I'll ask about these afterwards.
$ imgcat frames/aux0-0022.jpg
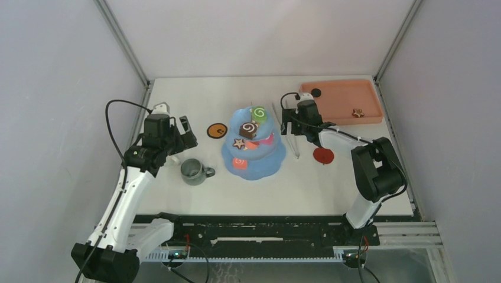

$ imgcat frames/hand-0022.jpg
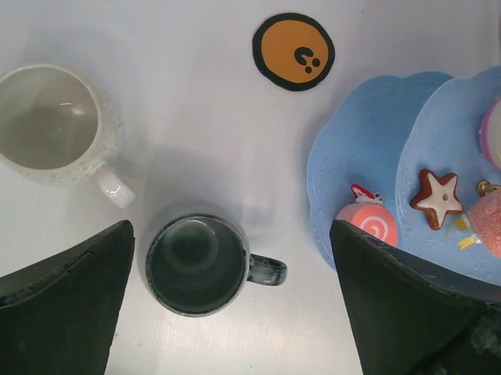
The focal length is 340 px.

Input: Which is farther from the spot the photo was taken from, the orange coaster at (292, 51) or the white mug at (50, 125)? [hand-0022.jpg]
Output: The orange coaster.
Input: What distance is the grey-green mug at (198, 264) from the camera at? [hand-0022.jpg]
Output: 0.332 m.
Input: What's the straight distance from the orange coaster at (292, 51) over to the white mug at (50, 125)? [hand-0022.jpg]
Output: 0.249 m.
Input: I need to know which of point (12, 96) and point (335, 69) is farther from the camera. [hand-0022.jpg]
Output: Point (335, 69).
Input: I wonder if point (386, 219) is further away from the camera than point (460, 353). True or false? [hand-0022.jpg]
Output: True.
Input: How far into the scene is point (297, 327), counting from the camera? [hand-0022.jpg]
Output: 0.370 m.
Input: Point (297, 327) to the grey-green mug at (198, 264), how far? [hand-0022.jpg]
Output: 0.134 m.
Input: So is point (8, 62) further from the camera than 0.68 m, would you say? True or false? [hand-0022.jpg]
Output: False.
